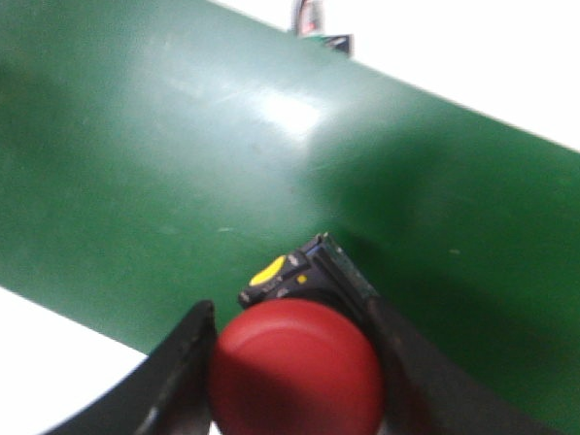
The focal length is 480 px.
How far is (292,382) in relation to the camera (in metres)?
0.093

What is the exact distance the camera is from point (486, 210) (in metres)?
0.188

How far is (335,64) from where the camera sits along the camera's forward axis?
187mm

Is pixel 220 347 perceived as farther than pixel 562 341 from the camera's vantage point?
No

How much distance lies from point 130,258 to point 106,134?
54 millimetres

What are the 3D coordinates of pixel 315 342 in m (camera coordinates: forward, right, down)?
(0.094, 0.005, 0.024)

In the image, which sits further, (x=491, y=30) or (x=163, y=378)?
(x=491, y=30)

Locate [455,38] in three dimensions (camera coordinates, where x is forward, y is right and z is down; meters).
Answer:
(0.247, 0.085, -0.092)

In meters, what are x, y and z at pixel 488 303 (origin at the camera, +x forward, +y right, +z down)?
(0.193, 0.079, 0.034)

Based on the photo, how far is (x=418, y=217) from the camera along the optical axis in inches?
7.54

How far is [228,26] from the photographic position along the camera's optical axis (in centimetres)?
19.0

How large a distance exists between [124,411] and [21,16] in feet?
0.635

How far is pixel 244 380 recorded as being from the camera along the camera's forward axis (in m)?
0.094

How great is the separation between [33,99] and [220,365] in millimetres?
165

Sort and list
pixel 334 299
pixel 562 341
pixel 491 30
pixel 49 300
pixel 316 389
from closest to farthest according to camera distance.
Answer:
pixel 316 389 → pixel 334 299 → pixel 562 341 → pixel 49 300 → pixel 491 30

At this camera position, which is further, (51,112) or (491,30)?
(491,30)

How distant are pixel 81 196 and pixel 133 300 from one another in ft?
0.165

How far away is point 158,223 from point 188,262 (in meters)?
0.021

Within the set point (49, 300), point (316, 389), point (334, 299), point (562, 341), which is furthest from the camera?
point (49, 300)

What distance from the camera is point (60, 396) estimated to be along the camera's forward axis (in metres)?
0.300

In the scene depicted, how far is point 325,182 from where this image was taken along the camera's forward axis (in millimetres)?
194

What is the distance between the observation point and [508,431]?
0.065 metres

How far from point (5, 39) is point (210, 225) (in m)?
0.118
